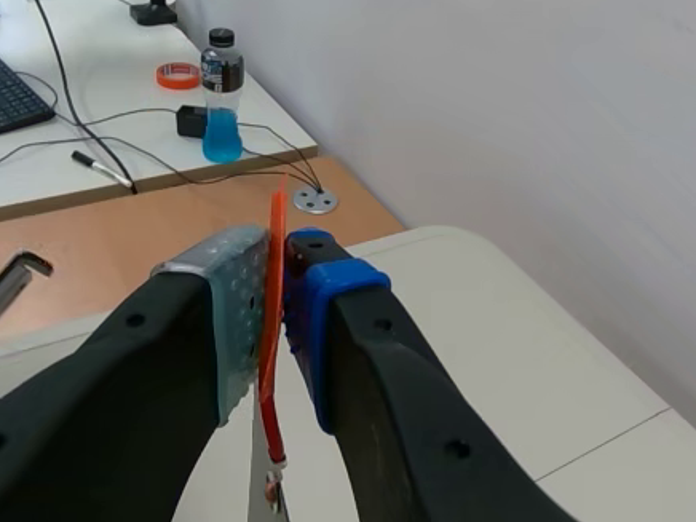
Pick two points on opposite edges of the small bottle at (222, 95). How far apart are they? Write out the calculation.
Physical size ≈ 22.1 cm
Opposite edges: (222, 29), (222, 162)
Size in pixels = 162 − 29 = 133 px
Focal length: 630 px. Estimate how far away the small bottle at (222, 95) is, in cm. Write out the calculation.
Depth = focal length × physical size / size in pixels = 630 × 22.1 / 133 = 104.7 cm
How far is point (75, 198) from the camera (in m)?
0.959
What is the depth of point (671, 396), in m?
0.649
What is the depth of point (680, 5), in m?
0.544
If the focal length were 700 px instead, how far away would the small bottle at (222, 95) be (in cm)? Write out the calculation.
Depth = focal length × physical size / size in pixels = 700 × 22.1 / 133 = 116.3 cm
